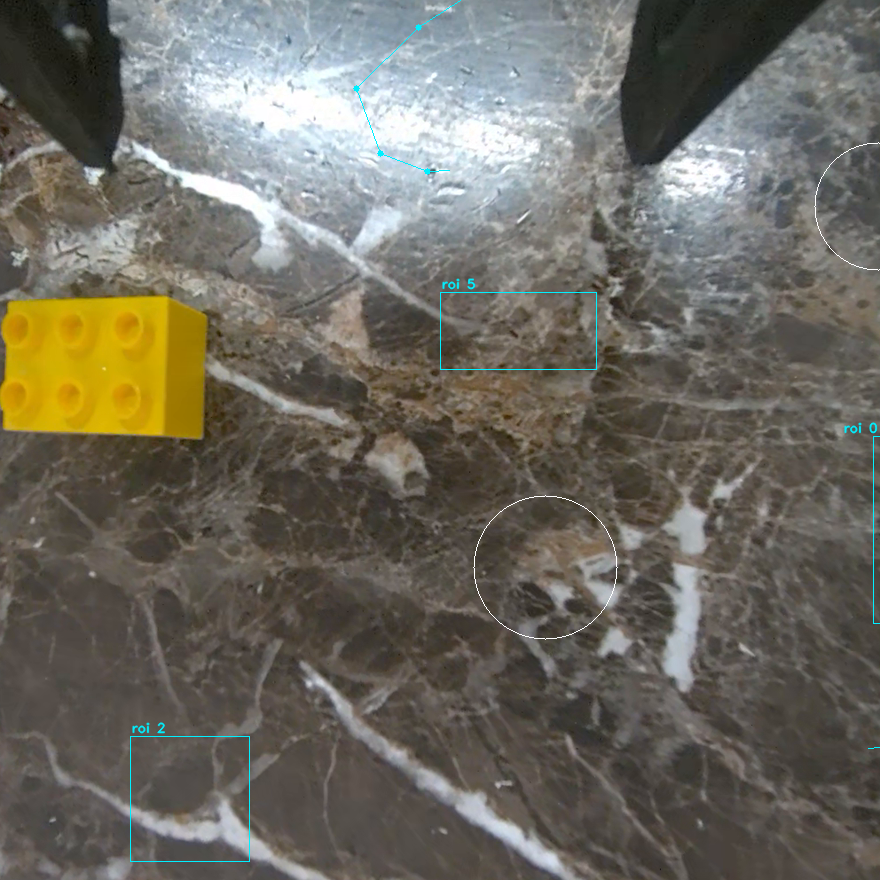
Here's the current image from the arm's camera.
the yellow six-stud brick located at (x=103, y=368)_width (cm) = 3.1
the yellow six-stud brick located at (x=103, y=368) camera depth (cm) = 14.6
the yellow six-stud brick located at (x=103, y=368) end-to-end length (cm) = 5.1
